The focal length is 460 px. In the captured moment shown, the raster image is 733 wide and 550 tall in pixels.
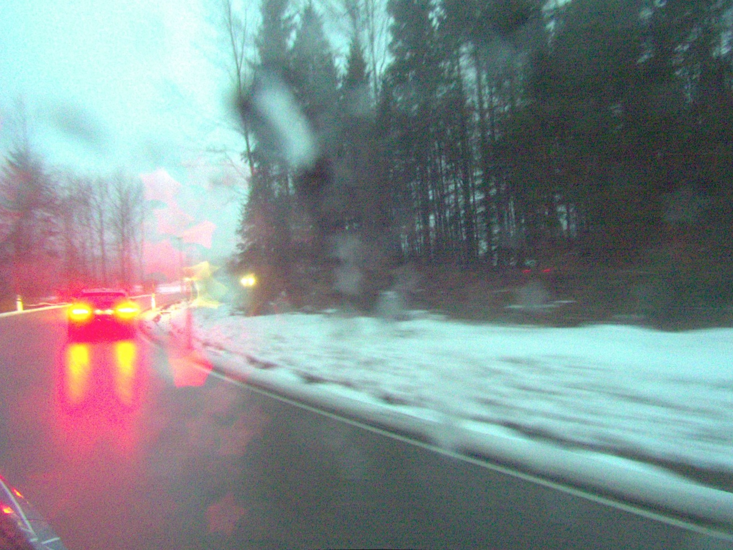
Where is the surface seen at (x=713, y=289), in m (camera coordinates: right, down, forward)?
(5.27, 0.21, 6.84)

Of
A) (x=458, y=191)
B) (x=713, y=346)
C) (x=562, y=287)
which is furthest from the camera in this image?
(x=458, y=191)

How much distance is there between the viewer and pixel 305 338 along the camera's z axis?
33.3 feet

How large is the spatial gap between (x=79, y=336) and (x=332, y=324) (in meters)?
7.12

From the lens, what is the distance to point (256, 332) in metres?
12.3

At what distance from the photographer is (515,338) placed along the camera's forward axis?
6617mm

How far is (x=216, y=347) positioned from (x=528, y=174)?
16470 millimetres

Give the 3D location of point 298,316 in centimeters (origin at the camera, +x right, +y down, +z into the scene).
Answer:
(-204, 120, 1384)

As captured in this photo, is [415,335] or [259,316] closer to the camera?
[415,335]

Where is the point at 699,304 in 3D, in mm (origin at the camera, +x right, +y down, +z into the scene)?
(5327, 452, 7189)

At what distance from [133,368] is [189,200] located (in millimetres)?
5072

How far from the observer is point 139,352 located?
36.2 ft

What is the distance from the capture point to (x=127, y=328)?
13.2 meters

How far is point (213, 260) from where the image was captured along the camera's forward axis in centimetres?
1203

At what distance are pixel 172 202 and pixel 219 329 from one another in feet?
14.8

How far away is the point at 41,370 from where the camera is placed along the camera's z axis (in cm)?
854

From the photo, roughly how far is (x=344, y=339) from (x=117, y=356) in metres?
7.45

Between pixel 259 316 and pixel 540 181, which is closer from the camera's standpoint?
pixel 259 316

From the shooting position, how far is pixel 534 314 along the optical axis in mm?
8807

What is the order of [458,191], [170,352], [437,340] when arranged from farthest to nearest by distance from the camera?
1. [458,191]
2. [170,352]
3. [437,340]

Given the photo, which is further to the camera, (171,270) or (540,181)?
(540,181)

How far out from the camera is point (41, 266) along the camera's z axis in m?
48.1

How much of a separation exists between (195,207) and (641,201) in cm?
1113
